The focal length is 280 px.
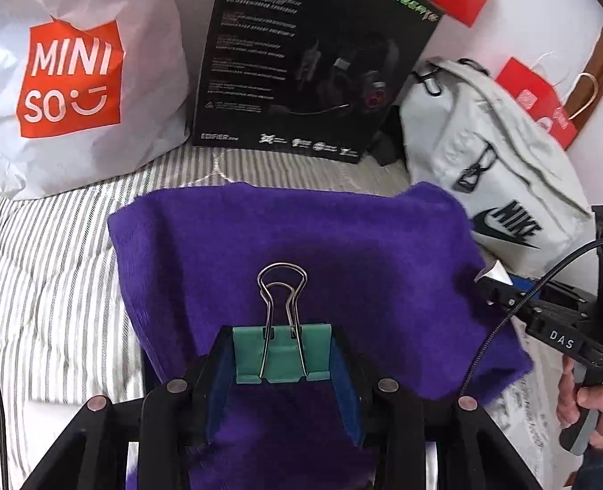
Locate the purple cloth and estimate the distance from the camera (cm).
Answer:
(286,230), 22.7 cm

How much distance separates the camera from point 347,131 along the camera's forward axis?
302 millimetres

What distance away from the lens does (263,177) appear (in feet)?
0.91

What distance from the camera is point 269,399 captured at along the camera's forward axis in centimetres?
15.0

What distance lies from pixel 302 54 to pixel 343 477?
0.34 meters

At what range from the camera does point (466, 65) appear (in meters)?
0.26

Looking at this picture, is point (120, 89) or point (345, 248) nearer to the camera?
point (120, 89)

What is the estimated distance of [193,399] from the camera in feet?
0.21

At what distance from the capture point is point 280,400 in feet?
0.50

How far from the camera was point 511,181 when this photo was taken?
26.9 centimetres

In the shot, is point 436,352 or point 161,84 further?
point 436,352

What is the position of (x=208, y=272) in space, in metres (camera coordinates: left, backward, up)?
(0.066, -0.188, -0.020)

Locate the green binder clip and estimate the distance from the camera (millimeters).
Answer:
[281,351], 109 millimeters

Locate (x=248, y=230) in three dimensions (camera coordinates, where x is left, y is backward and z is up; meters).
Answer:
(0.041, -0.212, 0.011)

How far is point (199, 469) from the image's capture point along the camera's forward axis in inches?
4.09

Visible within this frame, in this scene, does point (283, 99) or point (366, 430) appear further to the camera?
point (283, 99)

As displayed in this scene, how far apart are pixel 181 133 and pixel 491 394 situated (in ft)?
1.35

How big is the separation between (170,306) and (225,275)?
0.05 meters

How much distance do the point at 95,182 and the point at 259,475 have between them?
27.7 centimetres
